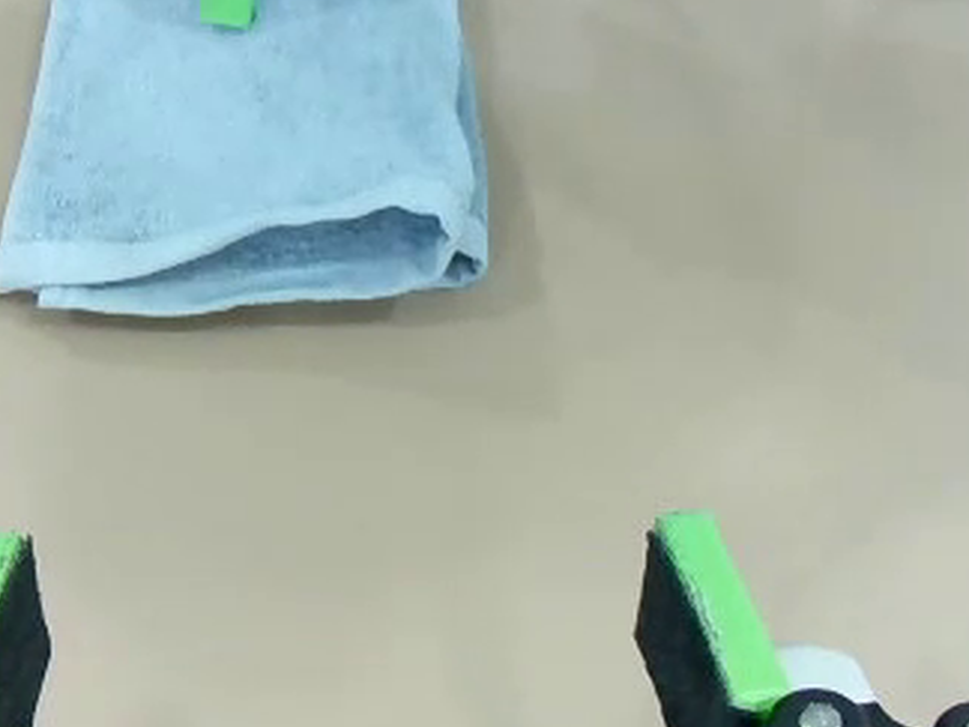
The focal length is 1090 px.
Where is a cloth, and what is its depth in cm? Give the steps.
Position in the image: (288, 160)
Opposite edges: (26, 141), (477, 126)
Size in pixels = sqrt((477 - 26)^2 + (141 - 126)^2) = 451 px
Real size ≈ 18.4 cm
Distance from the camera = focal length * real size / size in pixels = 1090 * 18.4 / 451 = 44.5 cm
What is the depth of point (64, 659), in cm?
32.2
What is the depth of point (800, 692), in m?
0.097
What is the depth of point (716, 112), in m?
0.448
